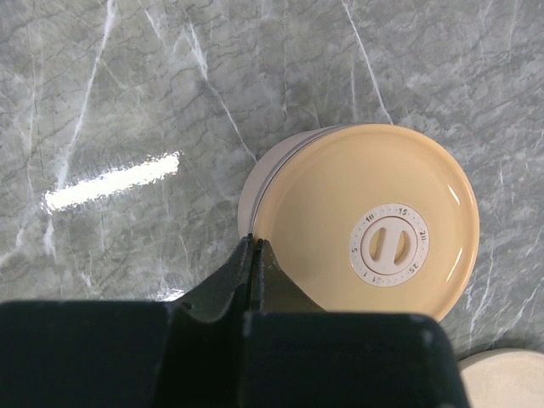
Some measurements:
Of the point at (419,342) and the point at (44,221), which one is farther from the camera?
point at (44,221)
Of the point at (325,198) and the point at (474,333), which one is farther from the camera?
point at (474,333)
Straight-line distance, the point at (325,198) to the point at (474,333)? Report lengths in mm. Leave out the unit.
230
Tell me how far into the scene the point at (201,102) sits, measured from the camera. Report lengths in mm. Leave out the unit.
205
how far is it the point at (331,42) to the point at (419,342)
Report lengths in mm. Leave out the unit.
220
